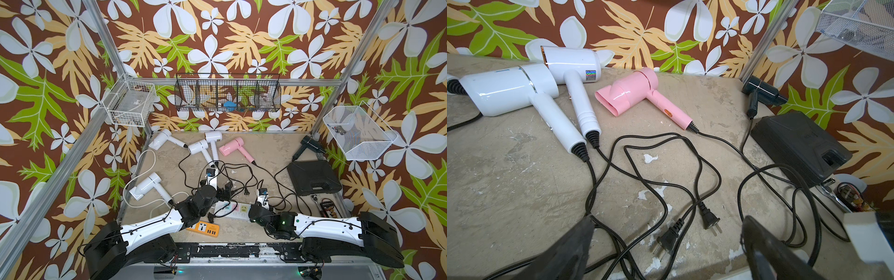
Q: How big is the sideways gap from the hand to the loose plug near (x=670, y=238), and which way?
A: Just about 0.2 centimetres right.
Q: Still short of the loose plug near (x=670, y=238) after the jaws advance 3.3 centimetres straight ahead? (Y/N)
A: Y
